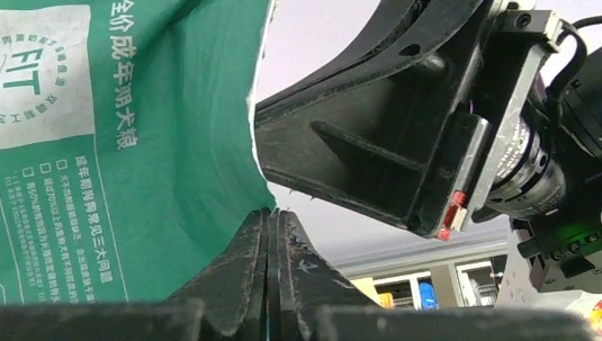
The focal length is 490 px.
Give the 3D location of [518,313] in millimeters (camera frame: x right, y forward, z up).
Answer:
(15, 34, -10)

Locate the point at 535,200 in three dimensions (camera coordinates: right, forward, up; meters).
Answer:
(0.120, 0.253, -0.016)

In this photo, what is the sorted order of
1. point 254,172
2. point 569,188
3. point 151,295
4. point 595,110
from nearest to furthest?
1. point 254,172
2. point 151,295
3. point 595,110
4. point 569,188

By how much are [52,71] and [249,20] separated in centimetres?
6.7

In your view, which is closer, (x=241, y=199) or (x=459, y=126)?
(x=241, y=199)

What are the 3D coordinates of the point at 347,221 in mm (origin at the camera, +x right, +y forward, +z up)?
(79, 849, -87)

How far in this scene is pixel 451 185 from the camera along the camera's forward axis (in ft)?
0.589

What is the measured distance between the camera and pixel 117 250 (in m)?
0.178

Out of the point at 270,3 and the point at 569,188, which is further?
the point at 569,188

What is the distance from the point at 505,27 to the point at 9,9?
18.3 cm

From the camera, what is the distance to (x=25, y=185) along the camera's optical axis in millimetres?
162

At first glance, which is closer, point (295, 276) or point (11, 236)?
point (295, 276)

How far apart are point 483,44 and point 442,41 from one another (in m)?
0.023

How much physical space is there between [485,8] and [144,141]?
0.454 ft

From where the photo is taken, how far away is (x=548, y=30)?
0.180 metres

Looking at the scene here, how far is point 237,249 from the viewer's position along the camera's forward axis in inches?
4.21

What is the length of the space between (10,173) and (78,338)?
0.152 m

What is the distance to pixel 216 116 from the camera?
0.153m

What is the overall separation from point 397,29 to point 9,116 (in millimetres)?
148

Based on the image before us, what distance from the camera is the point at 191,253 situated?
0.608ft

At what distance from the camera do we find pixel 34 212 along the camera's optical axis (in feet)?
0.545

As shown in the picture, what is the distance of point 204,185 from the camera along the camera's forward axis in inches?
6.69

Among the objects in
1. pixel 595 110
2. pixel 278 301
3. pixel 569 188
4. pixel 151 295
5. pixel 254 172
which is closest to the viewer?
pixel 278 301
